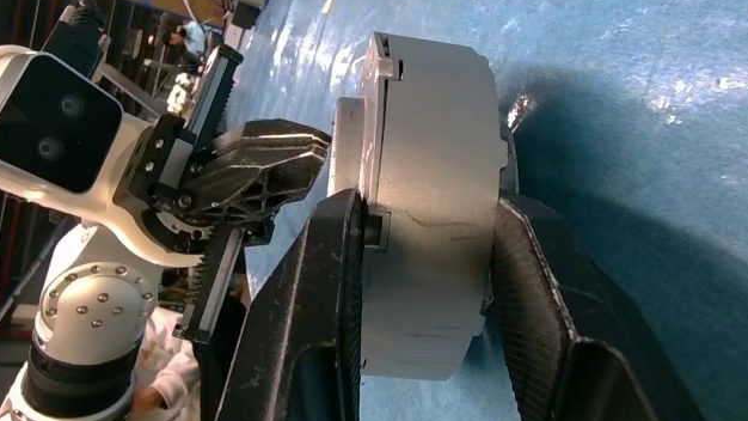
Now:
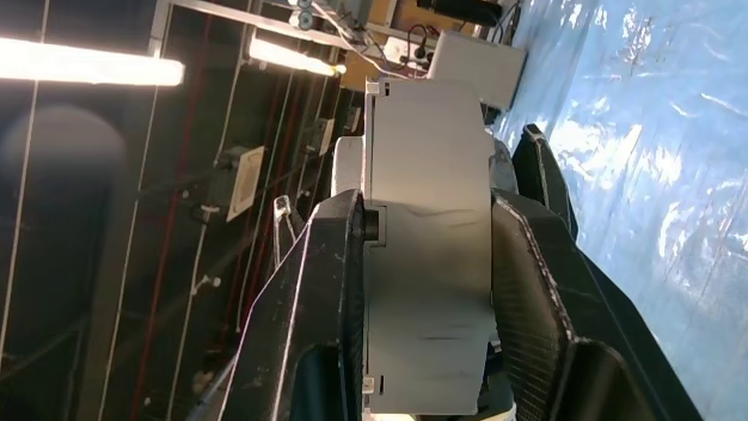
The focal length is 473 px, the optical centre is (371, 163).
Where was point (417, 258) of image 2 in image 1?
moved
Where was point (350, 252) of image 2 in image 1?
on the gripper
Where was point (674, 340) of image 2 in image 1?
hidden
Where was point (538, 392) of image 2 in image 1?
on the gripper
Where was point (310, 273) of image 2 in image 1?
on the gripper
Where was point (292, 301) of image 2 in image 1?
on the gripper
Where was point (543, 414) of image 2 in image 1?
on the gripper
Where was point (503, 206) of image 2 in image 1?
on the gripper
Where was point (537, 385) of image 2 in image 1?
on the gripper
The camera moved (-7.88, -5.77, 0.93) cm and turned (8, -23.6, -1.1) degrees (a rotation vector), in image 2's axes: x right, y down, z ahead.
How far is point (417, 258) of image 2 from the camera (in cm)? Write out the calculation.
Same point in image 1: it moved, so can't triangulate
Depth ≈ 8.9 cm
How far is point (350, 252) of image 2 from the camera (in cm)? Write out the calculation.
Same point in image 1: it moves with the camera, so can't triangulate
Depth ≈ 7.3 cm
